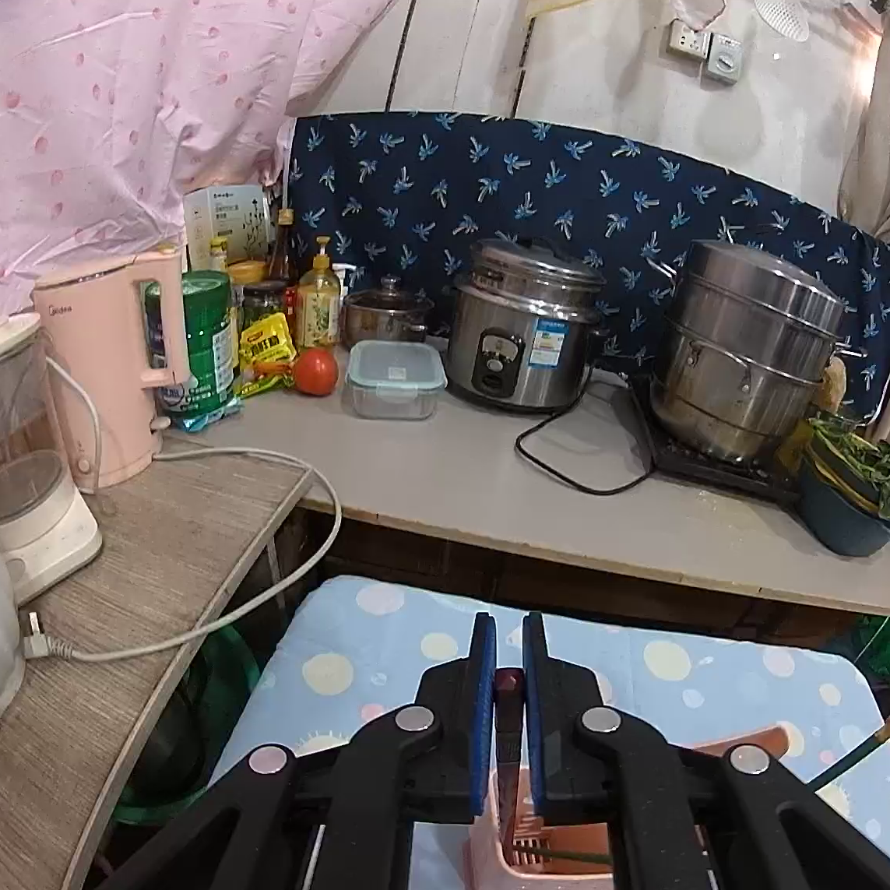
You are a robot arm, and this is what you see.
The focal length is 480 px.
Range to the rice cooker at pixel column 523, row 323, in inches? 27.1
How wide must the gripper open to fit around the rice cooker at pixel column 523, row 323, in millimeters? 231
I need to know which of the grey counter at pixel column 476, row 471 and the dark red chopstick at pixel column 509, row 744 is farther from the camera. grey counter
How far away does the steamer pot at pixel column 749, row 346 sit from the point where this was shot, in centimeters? 59.4
